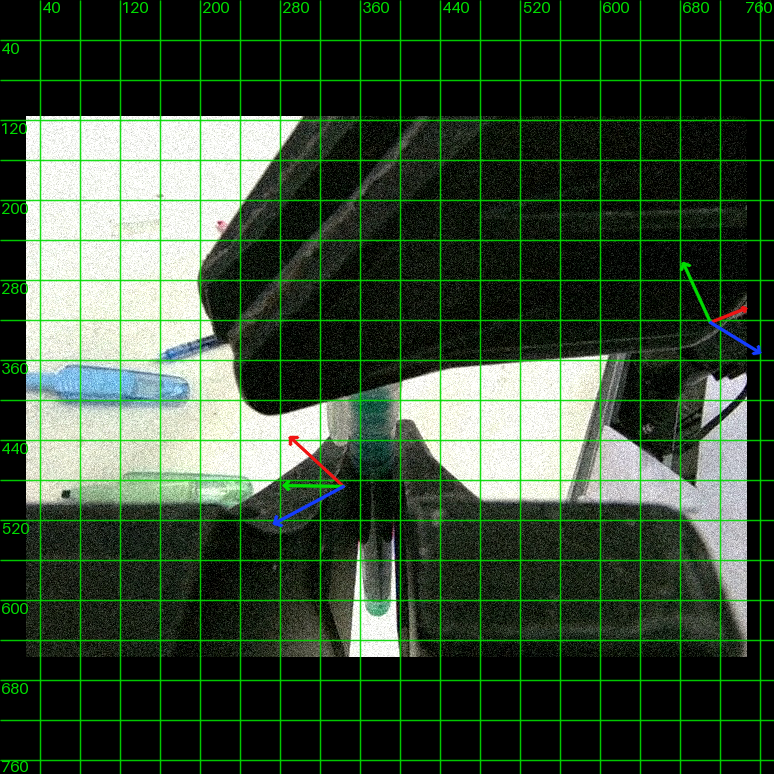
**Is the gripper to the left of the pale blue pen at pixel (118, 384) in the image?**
no

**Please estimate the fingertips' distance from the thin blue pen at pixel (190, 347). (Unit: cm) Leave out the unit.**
28.2

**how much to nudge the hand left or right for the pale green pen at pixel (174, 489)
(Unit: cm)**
left: 14.5

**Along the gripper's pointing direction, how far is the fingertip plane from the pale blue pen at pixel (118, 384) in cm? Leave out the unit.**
12.4

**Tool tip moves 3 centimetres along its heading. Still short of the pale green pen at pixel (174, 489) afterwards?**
yes

